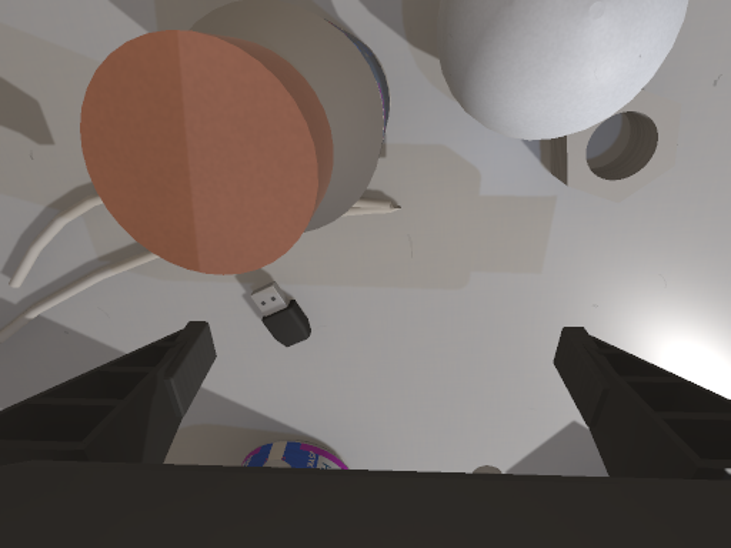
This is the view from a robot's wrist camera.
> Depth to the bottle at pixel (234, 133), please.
The bottle at pixel (234, 133) lies at roughly 49 mm from the camera.
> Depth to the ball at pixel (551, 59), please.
The ball at pixel (551, 59) lies at roughly 85 mm from the camera.
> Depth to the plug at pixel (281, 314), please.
The plug at pixel (281, 314) lies at roughly 175 mm from the camera.
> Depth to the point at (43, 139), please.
The point at (43, 139) lies at roughly 157 mm from the camera.
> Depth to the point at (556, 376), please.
The point at (556, 376) lies at roughly 190 mm from the camera.
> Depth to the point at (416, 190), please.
The point at (416, 190) lies at roughly 155 mm from the camera.
